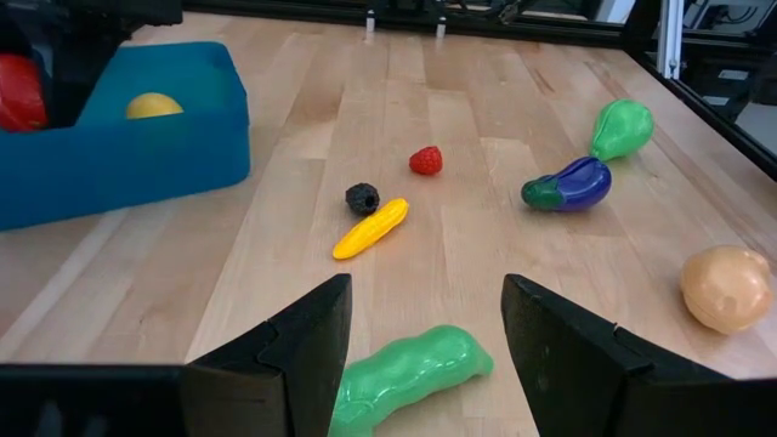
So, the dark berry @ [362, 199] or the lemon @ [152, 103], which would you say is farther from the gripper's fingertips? lemon
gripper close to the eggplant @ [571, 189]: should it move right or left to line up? right
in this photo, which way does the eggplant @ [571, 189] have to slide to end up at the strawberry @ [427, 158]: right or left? left
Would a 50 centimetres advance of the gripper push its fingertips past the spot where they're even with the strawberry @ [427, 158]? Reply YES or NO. YES
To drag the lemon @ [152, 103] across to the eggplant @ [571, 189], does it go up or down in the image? down
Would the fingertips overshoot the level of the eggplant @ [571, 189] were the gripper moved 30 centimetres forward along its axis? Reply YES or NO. YES
